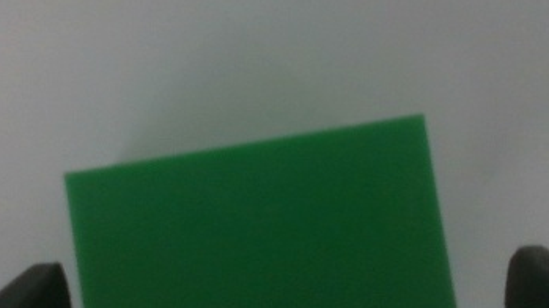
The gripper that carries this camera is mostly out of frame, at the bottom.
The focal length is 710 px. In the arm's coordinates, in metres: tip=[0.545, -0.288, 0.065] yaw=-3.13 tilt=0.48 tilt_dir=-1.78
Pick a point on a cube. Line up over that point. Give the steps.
Cube: pixel (265, 271)
Spot straight below the gripper: (302, 303)
Offset right in the image ≈ -0.007 m
Offset up in the image ≈ 0.007 m
Image right, in the arm's axes = (cos(yaw), sin(yaw)) = (cos(-3.13), sin(-3.13)) = (-1.000, -0.012)
Image up, in the arm's axes = (-sin(yaw), cos(yaw)) = (0.012, -1.000)
Move = offset right · image right + offset up · image up = -0.007 · (-1.000, -0.012) + 0.007 · (0.012, -1.000) = (0.007, -0.007) m
Target = tip + move = (0.545, -0.288) + (0.007, -0.007) = (0.552, -0.295) m
Length of the move = √(0.007² + (-0.007)²) = 0.010 m
Lined up before moving (within 0.02 m)? 0.010 < 0.02, so yes
